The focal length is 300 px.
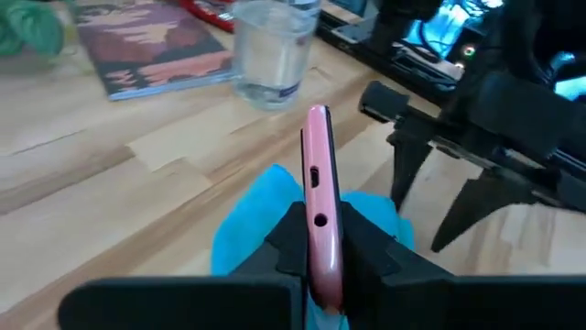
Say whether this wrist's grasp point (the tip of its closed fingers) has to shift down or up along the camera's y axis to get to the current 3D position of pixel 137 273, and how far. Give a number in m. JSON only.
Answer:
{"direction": "down", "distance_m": 0.054}

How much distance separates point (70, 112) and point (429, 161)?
384mm

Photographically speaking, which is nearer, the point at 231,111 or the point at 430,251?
the point at 430,251

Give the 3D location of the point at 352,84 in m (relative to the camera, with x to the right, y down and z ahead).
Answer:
(0.083, -0.120, 0.429)

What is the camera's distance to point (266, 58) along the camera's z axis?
1.024ft

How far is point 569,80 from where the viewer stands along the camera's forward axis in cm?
19.2

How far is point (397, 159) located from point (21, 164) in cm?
30.8

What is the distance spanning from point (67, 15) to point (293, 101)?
325mm

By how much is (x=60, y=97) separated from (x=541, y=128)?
40.4 cm

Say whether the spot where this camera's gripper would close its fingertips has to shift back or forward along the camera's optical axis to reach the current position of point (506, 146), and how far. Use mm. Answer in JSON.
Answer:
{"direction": "forward", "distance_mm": 82}

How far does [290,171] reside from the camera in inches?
11.47

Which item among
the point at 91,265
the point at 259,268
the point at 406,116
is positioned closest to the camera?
the point at 259,268

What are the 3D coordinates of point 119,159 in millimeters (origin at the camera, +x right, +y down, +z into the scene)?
(-155, -8, 261)

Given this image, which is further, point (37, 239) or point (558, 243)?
point (558, 243)

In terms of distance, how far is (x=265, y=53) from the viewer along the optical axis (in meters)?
0.31

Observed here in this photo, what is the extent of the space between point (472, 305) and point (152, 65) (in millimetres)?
393

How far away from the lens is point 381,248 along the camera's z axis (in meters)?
0.07

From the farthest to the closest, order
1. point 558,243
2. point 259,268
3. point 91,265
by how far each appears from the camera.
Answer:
point 558,243 > point 91,265 > point 259,268

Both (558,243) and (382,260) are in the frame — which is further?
(558,243)

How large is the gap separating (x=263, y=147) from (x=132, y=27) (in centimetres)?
27.1

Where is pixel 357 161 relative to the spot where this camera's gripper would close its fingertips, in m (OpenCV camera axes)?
(0.058, -0.025, 0.212)

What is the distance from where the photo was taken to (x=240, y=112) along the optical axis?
33.6 cm

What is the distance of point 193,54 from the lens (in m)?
0.38

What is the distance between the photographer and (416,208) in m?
0.29

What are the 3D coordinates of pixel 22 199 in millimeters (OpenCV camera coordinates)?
(-203, 24, 219)

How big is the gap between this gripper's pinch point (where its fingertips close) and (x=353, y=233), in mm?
29

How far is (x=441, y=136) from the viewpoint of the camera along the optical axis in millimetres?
231
